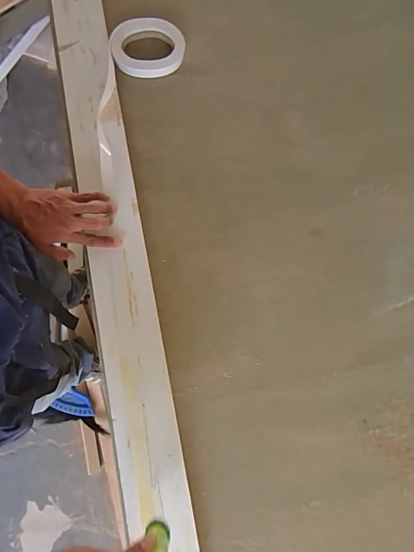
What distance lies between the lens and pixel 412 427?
61.3 centimetres

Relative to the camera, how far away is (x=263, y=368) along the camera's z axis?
592 millimetres

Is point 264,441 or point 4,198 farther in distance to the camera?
point 264,441

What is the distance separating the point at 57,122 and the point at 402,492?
152.0 cm

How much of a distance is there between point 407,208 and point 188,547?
2.052 ft

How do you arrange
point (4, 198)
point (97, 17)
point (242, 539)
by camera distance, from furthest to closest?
1. point (97, 17)
2. point (242, 539)
3. point (4, 198)

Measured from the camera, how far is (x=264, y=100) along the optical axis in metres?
0.638

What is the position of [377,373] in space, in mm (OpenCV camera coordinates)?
(254, 143, 611)

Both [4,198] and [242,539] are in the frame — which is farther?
[242,539]

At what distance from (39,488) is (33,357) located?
99.3cm

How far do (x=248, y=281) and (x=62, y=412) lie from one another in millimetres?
955

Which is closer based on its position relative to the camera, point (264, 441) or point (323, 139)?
point (264, 441)

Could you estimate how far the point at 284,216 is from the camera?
0.625 m

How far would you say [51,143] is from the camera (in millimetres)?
1375

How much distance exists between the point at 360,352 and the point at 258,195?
29.6cm

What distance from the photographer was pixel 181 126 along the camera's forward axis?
0.625 metres

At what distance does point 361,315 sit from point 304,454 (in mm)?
227

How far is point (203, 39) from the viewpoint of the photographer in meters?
0.642

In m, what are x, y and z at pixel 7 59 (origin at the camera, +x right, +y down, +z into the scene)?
(-0.846, -0.922, 1.350)

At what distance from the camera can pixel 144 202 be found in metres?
0.601

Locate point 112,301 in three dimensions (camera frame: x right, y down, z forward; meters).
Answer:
(-0.154, 0.036, 0.560)

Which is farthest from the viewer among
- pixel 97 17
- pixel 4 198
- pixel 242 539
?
pixel 97 17

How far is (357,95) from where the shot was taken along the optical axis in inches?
25.59
